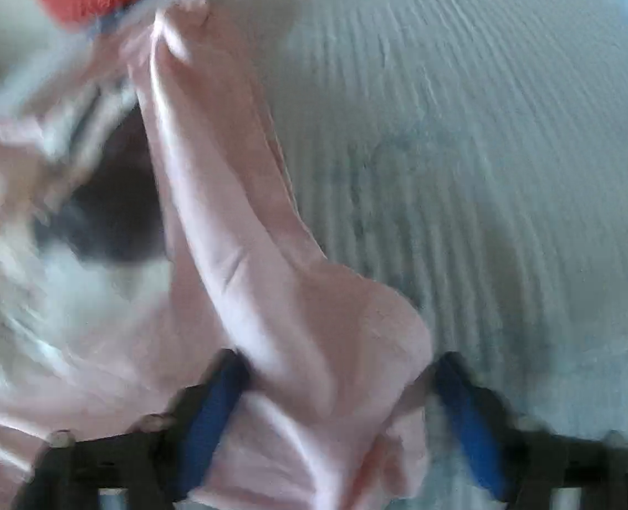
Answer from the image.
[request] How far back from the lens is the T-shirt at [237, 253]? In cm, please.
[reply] 13.2
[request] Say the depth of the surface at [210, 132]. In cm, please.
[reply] 16.1
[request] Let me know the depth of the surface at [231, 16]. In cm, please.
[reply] 23.2
